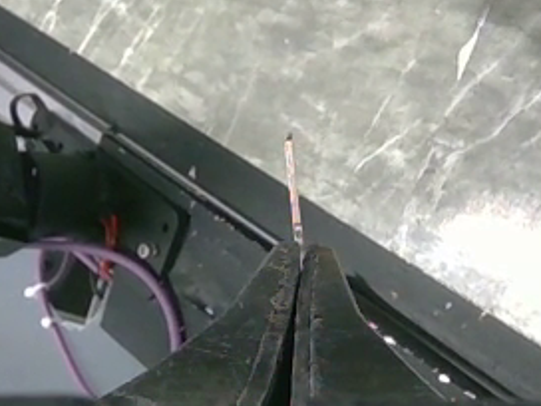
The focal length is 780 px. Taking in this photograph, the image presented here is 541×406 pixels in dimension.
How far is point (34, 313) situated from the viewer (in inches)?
26.03

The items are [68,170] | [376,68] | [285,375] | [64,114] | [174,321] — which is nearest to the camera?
[285,375]

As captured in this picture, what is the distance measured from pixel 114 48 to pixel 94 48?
0.03 m

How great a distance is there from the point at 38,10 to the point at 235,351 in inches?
25.31

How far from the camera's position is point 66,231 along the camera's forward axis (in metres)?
0.56

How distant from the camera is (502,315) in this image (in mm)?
390

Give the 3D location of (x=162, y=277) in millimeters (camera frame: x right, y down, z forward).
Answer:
(-74, 51, 551)

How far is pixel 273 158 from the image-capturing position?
0.49 m

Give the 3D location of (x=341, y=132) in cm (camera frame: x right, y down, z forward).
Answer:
(4.2, -4.2, 46.0)

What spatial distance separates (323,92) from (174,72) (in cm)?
13.8

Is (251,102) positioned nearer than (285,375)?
No

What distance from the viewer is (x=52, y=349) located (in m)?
0.64

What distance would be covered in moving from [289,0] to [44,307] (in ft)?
1.05

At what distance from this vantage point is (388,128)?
1.434 ft

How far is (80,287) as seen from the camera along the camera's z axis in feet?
2.00

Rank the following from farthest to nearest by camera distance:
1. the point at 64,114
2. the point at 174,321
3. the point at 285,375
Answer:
the point at 64,114, the point at 174,321, the point at 285,375

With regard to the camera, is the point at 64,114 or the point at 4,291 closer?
the point at 64,114

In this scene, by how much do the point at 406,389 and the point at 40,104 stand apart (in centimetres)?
61.7

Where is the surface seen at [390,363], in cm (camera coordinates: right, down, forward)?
(1.4, 1.8, 8.9)

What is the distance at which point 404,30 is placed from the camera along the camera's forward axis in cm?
43.1

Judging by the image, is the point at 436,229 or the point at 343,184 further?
the point at 343,184

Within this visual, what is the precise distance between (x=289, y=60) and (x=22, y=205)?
0.20m

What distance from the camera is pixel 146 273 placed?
1.807ft
